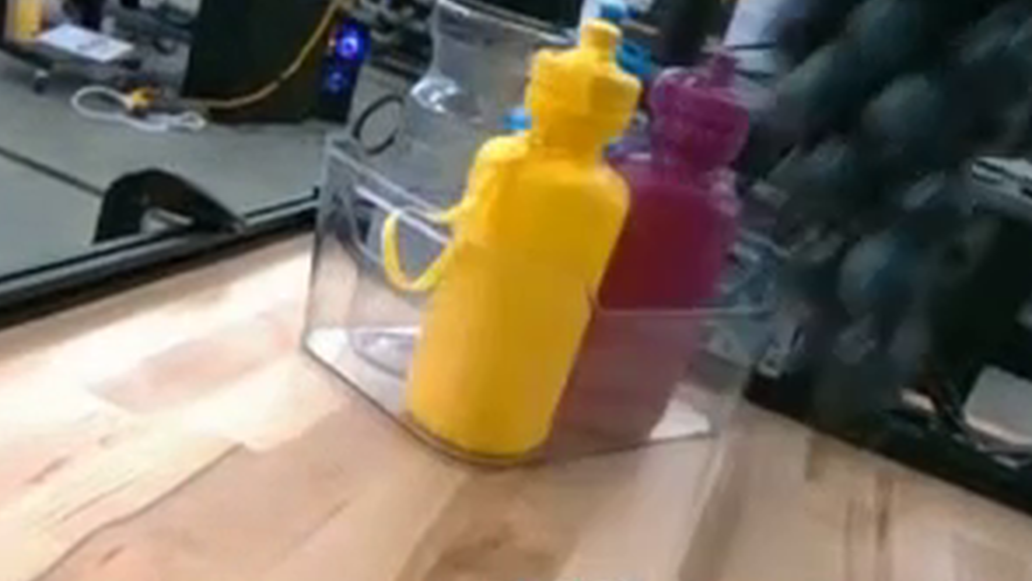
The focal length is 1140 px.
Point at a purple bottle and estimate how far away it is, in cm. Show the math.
Location: (666, 264)
Opposite edges: (622, 441), (705, 65)
Size in pixels = sqrt((705 - 622)**2 + (441 - 65)**2) = 385 px
Real size ~ 19.0 cm
Distance = focal length * real size / size in pixels = 1140 * 19.0 / 385 = 56.3 cm
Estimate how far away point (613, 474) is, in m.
0.563
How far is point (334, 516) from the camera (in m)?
0.439
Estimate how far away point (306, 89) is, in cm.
427.1
